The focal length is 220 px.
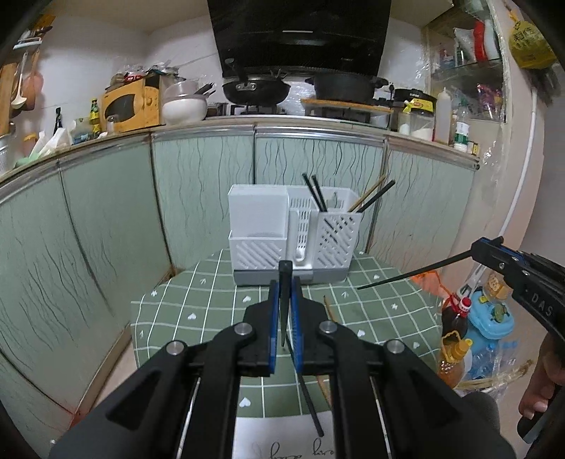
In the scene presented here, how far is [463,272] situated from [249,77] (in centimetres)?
121.2

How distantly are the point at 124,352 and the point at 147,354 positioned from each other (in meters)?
0.63

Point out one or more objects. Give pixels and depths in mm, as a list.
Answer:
- green checked table (198, 311): 354 mm
- white utensil caddy (292, 230): 383 mm
- black chopstick (284, 282): 122 mm

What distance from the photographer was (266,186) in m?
0.41

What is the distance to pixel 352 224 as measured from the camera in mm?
379

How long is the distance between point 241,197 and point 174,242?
2.394 feet

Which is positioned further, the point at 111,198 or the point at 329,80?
the point at 329,80

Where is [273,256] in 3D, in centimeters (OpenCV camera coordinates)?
(-1.6, 4.0, 39.9)

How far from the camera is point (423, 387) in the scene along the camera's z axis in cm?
4.4

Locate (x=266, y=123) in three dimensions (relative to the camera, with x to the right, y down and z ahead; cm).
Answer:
(-5.4, -37.4, 66.2)

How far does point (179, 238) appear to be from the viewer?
92.5 cm

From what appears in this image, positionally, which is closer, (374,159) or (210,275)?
(210,275)

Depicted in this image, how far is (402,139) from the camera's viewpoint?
23.68 inches

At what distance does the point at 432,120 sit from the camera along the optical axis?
59.4 cm

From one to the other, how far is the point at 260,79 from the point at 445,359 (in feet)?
3.84

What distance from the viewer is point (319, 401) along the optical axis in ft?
0.74

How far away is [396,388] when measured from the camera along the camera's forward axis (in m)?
0.05

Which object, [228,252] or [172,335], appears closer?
[172,335]
